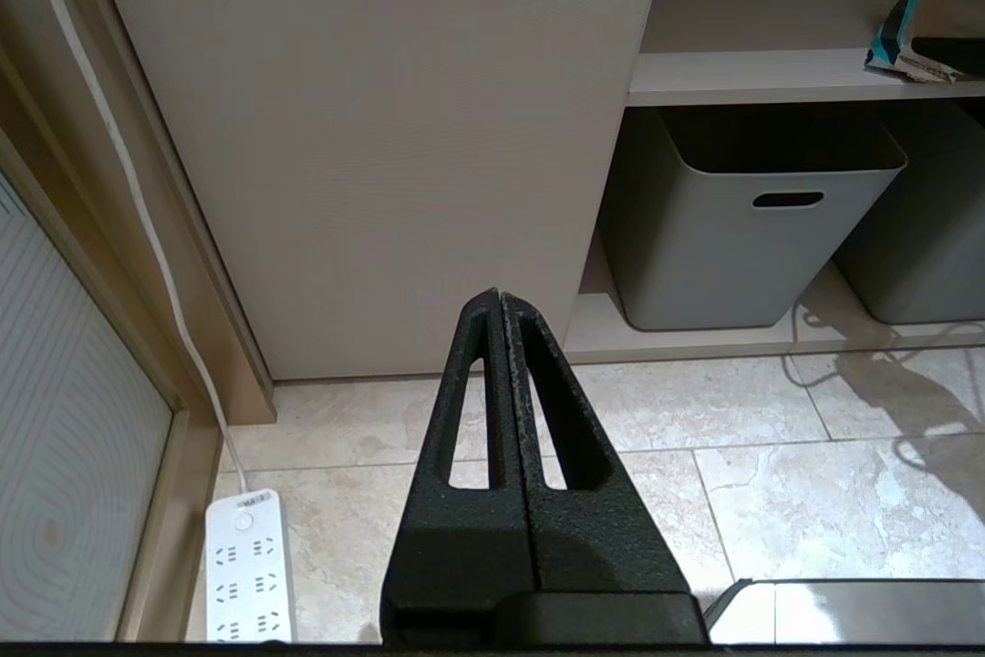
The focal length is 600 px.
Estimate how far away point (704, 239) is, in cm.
70.7
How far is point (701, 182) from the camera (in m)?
0.640
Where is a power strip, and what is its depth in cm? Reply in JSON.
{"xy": [247, 550], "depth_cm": 69.0}
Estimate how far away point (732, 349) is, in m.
0.872
